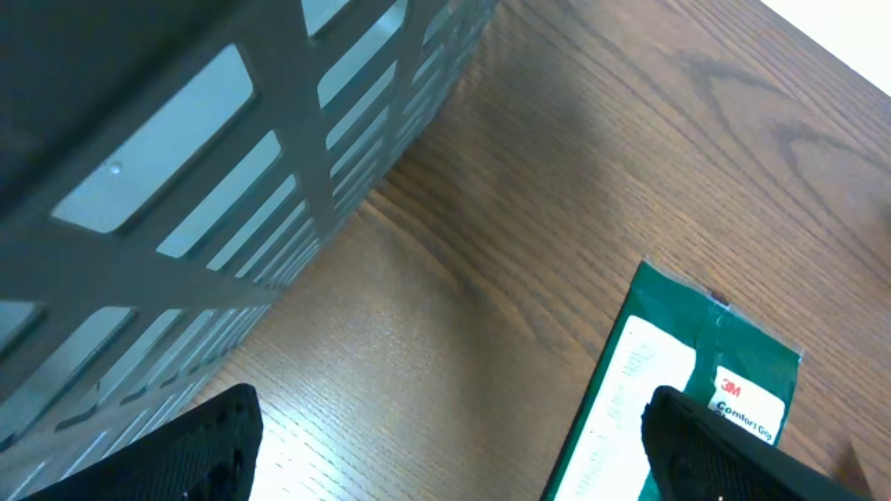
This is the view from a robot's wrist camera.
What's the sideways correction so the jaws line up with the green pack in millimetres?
Estimate: 161mm right.
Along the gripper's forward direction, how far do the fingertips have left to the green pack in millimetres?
Approximately 174mm.
